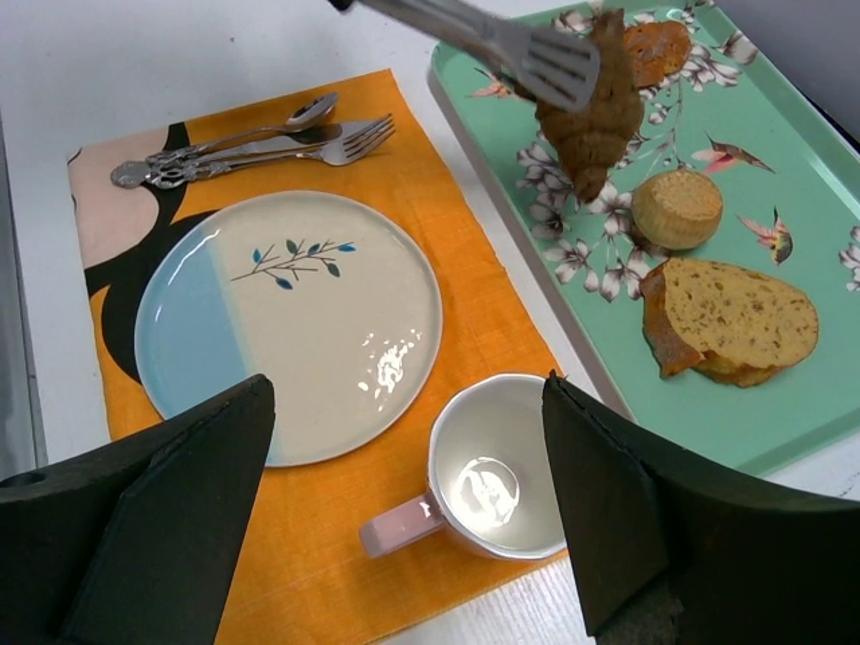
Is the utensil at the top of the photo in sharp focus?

No, the utensil at the top looks somewhat blurry.

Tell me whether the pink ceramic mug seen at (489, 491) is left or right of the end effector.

Right

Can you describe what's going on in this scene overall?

A table is laid with a plate, a mug and cutlery on a mostly orange cloth, beside a green floral tray holding baked goods. Two dark gripper fingers reach in from the bottom, and another utensil extends over a croissant-like pastry at the top.

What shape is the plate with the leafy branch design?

The plate is round.

